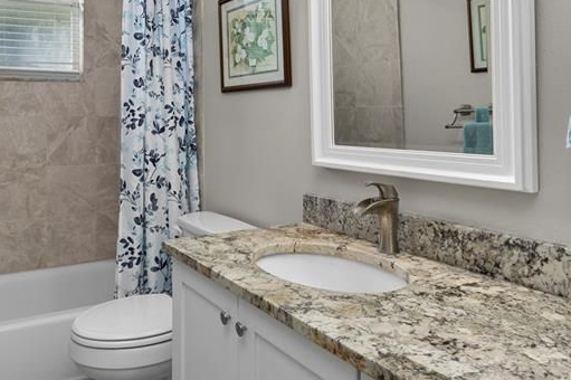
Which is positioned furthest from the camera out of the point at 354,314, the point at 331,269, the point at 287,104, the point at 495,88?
the point at 287,104

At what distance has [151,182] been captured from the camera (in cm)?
221

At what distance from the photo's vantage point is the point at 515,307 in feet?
3.48

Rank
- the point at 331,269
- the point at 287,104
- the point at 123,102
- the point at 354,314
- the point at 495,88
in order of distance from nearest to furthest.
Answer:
1. the point at 354,314
2. the point at 495,88
3. the point at 331,269
4. the point at 287,104
5. the point at 123,102

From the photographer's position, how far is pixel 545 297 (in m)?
1.13

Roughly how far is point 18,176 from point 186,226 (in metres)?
1.10

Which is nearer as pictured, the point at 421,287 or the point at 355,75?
the point at 421,287

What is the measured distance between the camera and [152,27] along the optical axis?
7.06 ft

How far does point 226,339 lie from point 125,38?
1.53 meters

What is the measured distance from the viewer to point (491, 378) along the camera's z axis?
0.79m

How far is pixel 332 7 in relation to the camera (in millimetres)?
1556

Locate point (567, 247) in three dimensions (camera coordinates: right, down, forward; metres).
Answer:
(0.53, 0.10, 1.14)

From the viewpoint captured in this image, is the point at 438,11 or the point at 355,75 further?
the point at 355,75

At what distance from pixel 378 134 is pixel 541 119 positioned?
435 millimetres

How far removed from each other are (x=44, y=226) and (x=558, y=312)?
7.69 feet

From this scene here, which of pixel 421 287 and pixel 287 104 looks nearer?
pixel 421 287

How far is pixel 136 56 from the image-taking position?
2.14 m

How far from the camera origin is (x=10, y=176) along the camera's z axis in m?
2.38

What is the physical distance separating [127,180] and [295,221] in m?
0.86

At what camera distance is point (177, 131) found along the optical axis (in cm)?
222

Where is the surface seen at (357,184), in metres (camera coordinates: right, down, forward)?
(0.20, -0.03, 1.58)

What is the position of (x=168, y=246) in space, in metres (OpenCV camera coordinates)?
(-0.35, 0.16, 1.40)

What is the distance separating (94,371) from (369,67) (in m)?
1.39
